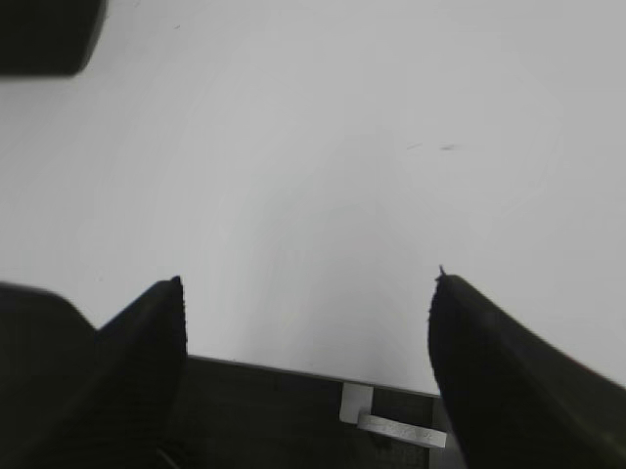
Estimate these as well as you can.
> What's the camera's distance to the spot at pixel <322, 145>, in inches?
In camera coordinates, the spot at pixel <322, 145> has a depth of 13.9 in.
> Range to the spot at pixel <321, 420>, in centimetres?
Along the camera's viewing axis, the spot at pixel <321, 420> is 89.5 cm out.
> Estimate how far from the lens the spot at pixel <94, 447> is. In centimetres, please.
Relative to the camera, the spot at pixel <94, 447> sits at a depth of 7.2 cm.
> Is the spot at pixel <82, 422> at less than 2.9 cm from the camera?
No
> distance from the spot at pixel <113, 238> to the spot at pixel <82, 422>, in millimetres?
The spot at pixel <82, 422> lies at a distance from the spot at pixel <113, 238> of about 262 mm.
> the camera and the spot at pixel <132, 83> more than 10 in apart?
Yes
